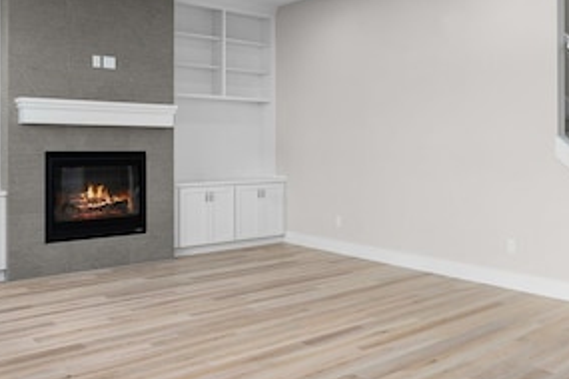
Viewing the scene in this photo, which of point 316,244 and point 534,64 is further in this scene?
point 316,244

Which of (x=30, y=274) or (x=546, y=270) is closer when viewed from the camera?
(x=546, y=270)

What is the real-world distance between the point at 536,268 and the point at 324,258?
236 centimetres

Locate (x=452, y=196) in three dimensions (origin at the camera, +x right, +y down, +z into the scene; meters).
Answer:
(1.52, 0.06, 5.37)

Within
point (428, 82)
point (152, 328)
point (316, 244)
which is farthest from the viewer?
point (316, 244)

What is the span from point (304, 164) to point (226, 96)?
121 centimetres

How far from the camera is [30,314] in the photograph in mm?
4659

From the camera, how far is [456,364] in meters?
3.26

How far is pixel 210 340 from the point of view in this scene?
388cm

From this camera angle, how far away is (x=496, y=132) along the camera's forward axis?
16.1ft

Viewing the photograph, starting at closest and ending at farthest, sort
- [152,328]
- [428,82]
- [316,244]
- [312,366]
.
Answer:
[312,366] < [152,328] < [428,82] < [316,244]

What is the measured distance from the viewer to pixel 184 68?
7.17 m

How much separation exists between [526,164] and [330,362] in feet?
7.86

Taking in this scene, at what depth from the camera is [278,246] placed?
727 centimetres

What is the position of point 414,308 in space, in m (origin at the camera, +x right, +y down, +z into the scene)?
(0.96, 0.85, 4.41)

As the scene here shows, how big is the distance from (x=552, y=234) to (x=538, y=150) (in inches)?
26.0

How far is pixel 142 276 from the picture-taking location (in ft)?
19.1

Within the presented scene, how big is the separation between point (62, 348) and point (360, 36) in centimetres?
408

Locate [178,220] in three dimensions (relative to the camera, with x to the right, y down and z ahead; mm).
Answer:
(-1072, 307, 6727)

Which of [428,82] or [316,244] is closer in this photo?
[428,82]

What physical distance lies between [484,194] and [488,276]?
693 mm

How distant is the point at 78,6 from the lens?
5934 mm

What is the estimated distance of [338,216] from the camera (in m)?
6.72
